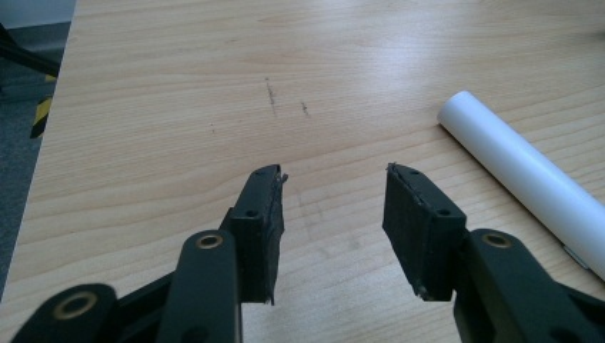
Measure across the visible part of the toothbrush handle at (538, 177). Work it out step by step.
Actual size: about 2.6 cm
Edge pixels: (517, 199), (553, 163)
Size in the image = sqrt((553 - 517)^2 + (199 - 163)^2) = 51 px
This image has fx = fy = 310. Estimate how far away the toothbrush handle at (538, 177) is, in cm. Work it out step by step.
Distance from the camera = focal length * actual size / size in the image = 310 * 2.6 / 51 = 15.8 cm
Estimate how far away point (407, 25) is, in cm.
28.1
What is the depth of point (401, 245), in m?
0.09
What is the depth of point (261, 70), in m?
0.24
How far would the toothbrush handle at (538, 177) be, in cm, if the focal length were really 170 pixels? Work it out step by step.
Distance from the camera = focal length * actual size / size in the image = 170 * 2.6 / 51 = 8.7 cm
